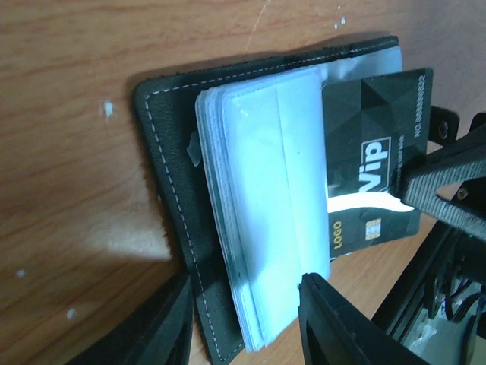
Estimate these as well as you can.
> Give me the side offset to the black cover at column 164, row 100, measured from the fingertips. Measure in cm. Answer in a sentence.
The TCP must translate sideways to align with the black cover at column 164, row 100, by 2.2 cm to the left.
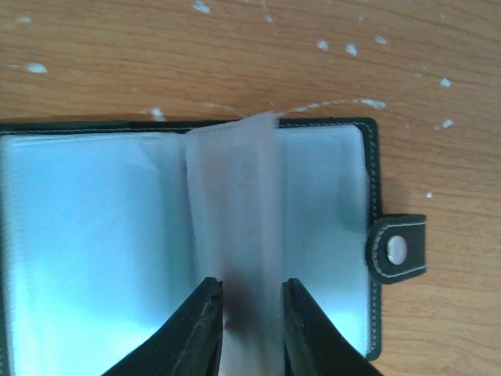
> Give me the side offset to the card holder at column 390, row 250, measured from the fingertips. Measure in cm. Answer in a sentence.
The TCP must translate sideways to align with the card holder at column 390, row 250, by 4.4 cm to the right.
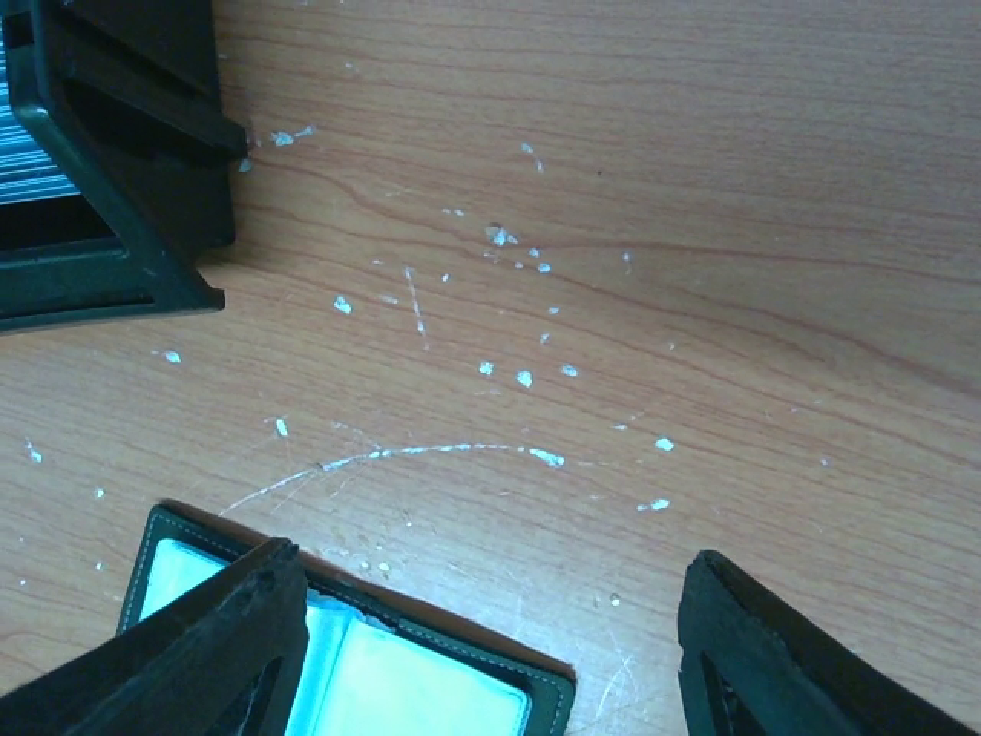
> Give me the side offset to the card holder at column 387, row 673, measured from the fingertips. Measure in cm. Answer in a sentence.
The TCP must translate sideways to align with the card holder at column 387, row 673, by 3.5 cm to the left.
